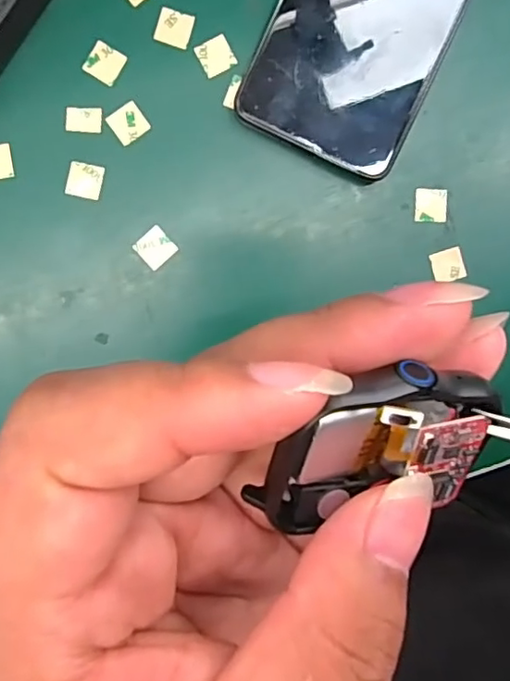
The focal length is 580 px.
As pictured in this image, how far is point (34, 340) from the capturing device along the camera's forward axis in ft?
0.882

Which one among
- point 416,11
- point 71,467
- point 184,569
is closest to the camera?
point 71,467

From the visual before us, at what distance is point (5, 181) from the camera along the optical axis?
0.849 ft

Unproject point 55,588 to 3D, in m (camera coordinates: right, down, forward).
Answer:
(-0.030, 0.037, 0.091)

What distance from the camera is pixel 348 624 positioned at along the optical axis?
103 millimetres

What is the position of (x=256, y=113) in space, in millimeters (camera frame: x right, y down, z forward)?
(1, -102, 252)

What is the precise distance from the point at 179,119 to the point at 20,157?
0.075 m

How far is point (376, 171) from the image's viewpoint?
0.260 m

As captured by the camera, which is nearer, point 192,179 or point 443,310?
point 443,310

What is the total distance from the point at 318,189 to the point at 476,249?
83mm

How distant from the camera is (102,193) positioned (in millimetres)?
262

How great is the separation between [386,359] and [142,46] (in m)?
0.219

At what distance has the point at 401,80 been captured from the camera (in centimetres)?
25.3

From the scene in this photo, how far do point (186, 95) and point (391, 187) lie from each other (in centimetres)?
10.6

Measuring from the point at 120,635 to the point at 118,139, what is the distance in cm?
21.6

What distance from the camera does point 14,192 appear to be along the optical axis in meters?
0.260

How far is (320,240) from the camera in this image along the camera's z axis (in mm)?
274

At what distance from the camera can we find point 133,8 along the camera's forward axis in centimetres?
25.2

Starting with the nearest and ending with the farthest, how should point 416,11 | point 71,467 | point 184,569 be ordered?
point 71,467 → point 184,569 → point 416,11

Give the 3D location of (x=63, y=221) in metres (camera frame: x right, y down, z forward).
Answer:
(-0.088, -0.055, 0.262)

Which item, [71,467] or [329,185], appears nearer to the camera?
[71,467]

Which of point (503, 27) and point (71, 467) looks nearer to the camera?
point (71, 467)

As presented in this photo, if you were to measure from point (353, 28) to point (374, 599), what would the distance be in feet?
0.776
